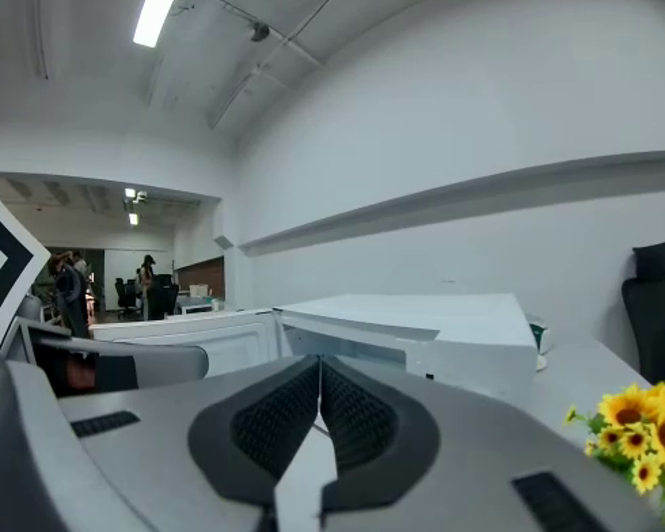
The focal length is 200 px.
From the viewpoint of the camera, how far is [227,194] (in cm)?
248.3

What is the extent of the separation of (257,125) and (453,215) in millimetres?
2535

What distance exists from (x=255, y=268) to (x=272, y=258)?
399mm

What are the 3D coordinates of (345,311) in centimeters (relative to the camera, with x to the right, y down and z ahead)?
(2.4, 8.3, 37.0)

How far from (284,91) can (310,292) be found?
7.399 ft

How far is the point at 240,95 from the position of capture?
1798mm

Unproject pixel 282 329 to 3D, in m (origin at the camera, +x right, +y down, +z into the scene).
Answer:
(-0.110, 0.142, 0.441)

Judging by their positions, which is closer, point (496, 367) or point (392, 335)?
point (496, 367)

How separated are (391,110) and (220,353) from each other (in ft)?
4.95

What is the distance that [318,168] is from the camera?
1521mm

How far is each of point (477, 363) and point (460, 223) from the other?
3.579 ft

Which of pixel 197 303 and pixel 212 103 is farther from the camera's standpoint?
pixel 197 303

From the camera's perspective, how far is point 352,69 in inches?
49.29

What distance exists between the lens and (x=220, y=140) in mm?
2378

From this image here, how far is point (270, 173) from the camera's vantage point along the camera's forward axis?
196.2 cm

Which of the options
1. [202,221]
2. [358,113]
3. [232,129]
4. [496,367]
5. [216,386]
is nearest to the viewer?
[216,386]

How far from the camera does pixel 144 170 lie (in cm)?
164.3

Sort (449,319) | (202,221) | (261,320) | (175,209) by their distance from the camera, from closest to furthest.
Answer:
(449,319) → (261,320) → (202,221) → (175,209)

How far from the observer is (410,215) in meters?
1.22

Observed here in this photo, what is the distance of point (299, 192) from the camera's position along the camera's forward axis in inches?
65.84

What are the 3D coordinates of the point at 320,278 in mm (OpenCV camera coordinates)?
(-96, 110, 1718)

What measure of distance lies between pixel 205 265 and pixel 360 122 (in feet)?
12.06
